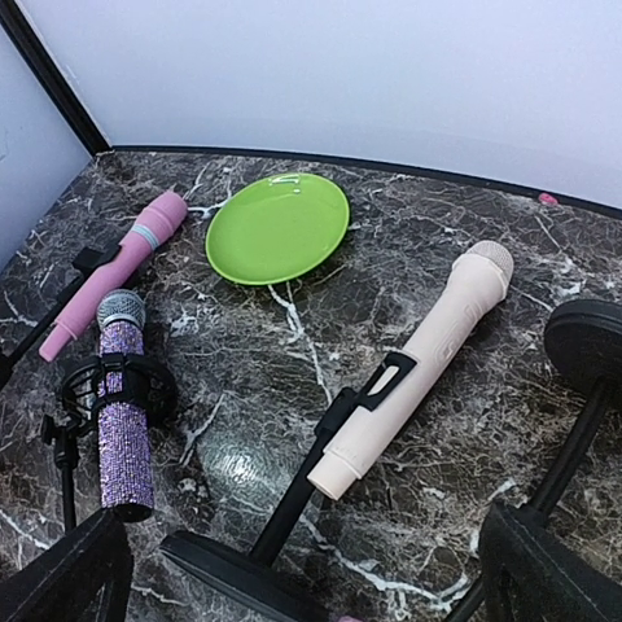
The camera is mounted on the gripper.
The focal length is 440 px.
To keep the glittery purple microphone in view, which half of the photo should you cover, the right or left? Answer: right
Of the left or right border of the picture, which does the glittery purple microphone sit away from? Answer: right
